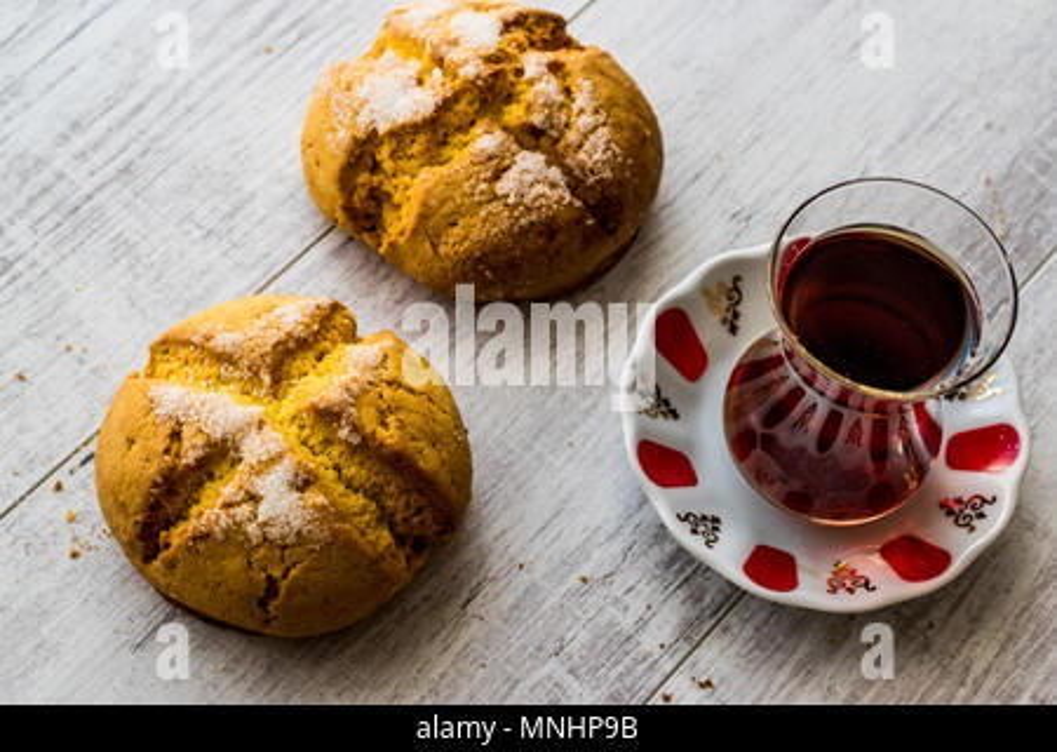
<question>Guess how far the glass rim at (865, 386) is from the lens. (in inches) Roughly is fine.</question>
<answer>About 15 in from the camera.</answer>
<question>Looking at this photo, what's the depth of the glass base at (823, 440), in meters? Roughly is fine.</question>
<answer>The camera is 0.42 m from the glass base at (823, 440).</answer>
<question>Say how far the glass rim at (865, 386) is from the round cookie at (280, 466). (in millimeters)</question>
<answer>About 149 mm apart.</answer>
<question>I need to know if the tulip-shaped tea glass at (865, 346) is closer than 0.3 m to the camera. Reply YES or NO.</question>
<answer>NO</answer>
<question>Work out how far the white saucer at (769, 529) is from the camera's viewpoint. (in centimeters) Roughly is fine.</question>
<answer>Around 44 cm.</answer>
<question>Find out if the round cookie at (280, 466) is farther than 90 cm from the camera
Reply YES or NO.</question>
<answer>NO</answer>
